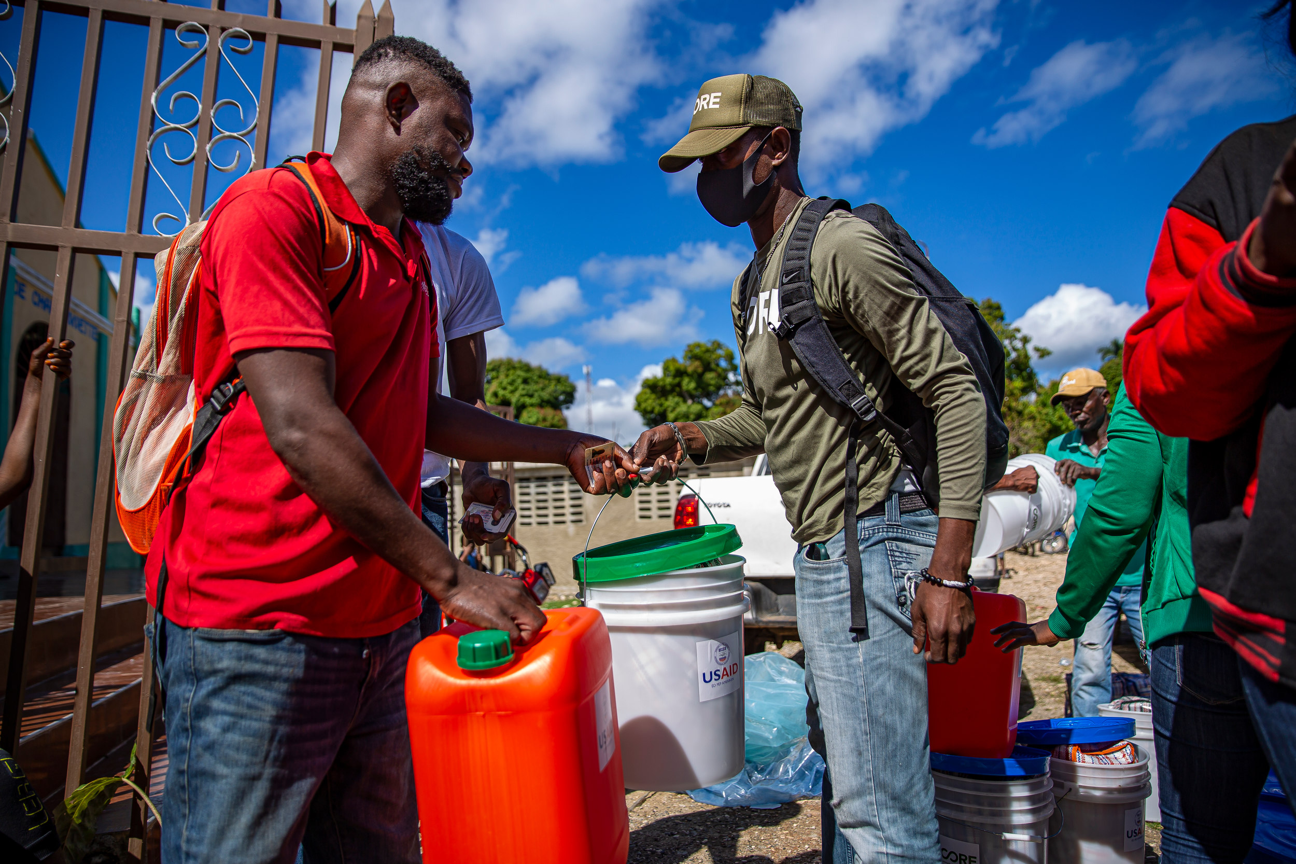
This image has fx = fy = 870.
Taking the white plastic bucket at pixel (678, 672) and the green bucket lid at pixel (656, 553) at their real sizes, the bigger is the white plastic bucket.
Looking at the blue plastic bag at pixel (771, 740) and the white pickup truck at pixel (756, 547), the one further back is the white pickup truck.
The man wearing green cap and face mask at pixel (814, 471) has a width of 54 cm.
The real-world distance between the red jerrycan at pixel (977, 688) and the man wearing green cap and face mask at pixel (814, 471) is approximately 57 cm.
